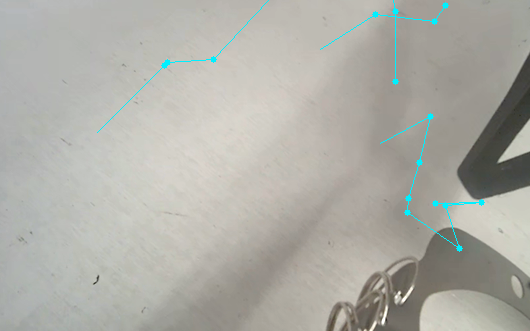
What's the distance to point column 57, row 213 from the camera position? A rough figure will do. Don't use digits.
twenty centimetres
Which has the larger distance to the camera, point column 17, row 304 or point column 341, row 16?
point column 341, row 16
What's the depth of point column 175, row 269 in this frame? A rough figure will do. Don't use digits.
nineteen centimetres
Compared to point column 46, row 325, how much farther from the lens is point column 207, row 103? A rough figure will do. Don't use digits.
five centimetres
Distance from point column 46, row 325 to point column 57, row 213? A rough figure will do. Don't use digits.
four centimetres
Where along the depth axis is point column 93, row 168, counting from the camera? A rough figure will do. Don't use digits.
twenty-one centimetres
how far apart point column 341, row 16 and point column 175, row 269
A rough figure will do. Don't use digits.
seventeen centimetres
